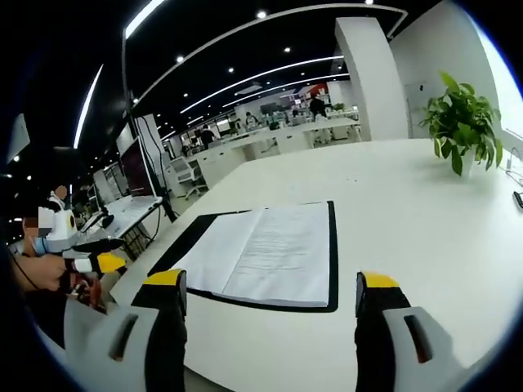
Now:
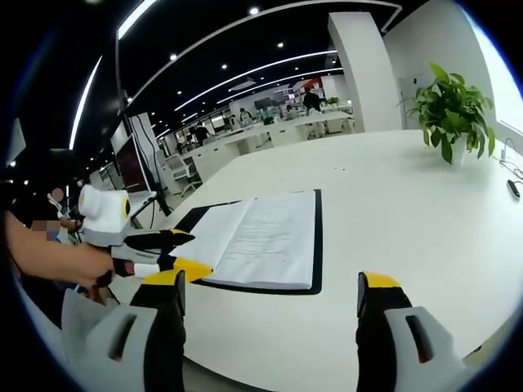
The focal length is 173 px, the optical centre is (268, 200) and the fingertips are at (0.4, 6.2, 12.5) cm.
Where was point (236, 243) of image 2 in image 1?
[248, 257]
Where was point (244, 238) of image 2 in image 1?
[257, 251]
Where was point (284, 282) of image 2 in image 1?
[302, 301]
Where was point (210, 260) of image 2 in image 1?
[220, 273]
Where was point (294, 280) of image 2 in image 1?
[312, 299]
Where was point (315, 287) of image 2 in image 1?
[332, 305]
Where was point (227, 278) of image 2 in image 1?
[240, 294]
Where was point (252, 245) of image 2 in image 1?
[265, 260]
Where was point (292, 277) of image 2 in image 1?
[310, 295]
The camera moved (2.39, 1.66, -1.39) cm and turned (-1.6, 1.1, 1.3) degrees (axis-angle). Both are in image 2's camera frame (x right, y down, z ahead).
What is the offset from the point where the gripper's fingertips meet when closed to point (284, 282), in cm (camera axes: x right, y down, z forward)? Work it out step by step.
Match in image 1: (302, 301)
Lens distortion: too large to triangulate
Estimated depth ~ 24.3 cm
Right of the camera ~ 2.5 cm
Down from the camera ~ 12.7 cm
Offset = (right, down, depth) - fingertips = (2.5, 12.7, 24.3) - (0.4, 6.2, 12.5) = (2.1, 6.5, 11.8) cm
Between the fingers? no
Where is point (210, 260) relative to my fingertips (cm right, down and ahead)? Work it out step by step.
Match in image 1: (220, 273)
Lens distortion: small
Corrected for the turn = (220, 273) rotated by (1.6, -1.1, -1.3) degrees = (219, 269)
Shift in x = 219 - 210 = 9 px, too small to triangulate
Estimated depth ~ 34.2 cm
Right of the camera ~ -12.5 cm
Down from the camera ~ 13.0 cm
Offset = (right, down, depth) - fingertips = (-12.5, 13.0, 34.2) - (0.4, 6.2, 12.5) = (-12.9, 6.8, 21.7) cm
Between the fingers? no
